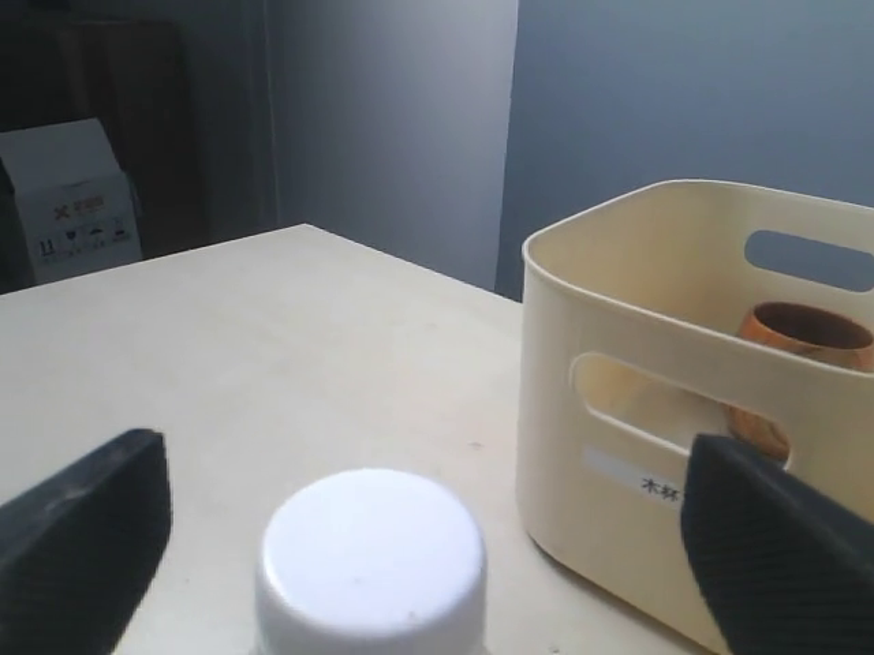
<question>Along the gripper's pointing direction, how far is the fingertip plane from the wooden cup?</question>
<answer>26.2 cm</answer>
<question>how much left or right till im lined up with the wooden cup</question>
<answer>right by 22.4 cm</answer>
